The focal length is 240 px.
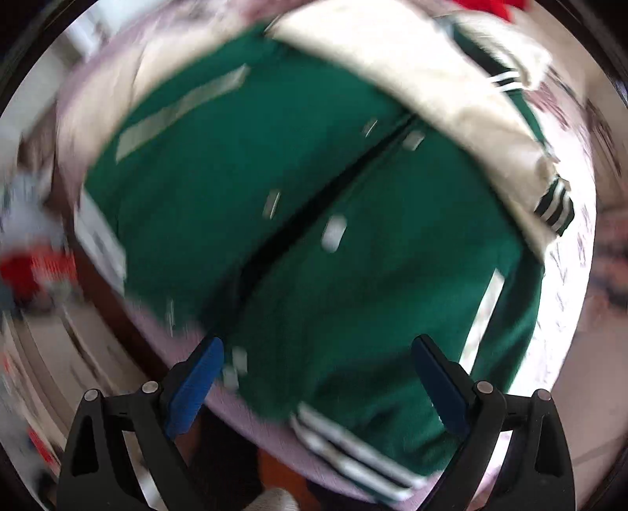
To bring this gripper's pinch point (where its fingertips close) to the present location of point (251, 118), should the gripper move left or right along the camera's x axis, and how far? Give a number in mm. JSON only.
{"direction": "left", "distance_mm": 58}

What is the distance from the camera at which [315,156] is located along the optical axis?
181 mm

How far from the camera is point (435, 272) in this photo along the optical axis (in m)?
0.172

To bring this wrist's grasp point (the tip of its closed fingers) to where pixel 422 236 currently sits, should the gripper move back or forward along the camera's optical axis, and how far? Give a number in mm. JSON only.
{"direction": "forward", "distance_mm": 52}

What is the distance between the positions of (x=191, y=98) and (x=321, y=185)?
0.547 feet

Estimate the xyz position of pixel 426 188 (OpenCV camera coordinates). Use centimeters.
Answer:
(9.6, -6.9, 19.2)

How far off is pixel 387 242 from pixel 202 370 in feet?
0.492

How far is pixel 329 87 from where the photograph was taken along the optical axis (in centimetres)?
19.2

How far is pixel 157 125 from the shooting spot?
0.556 ft

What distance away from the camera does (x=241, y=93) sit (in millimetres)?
180

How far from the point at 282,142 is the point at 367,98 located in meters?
0.106

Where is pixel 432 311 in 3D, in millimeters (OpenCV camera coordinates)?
(88, 34, 168)

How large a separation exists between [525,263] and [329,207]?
0.760 feet

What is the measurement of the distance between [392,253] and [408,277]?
0.071 feet

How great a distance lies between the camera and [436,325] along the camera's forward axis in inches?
6.65

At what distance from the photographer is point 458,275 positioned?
174 millimetres

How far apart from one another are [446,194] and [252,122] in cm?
18.5

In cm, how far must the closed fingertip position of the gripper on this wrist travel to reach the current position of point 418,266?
9.6

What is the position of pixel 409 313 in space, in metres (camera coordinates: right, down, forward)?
(0.067, 0.034, 0.166)

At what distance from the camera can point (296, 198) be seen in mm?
177

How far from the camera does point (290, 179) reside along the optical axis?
0.581 feet

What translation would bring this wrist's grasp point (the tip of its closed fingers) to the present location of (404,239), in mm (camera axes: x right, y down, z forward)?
(68, -56, 49)
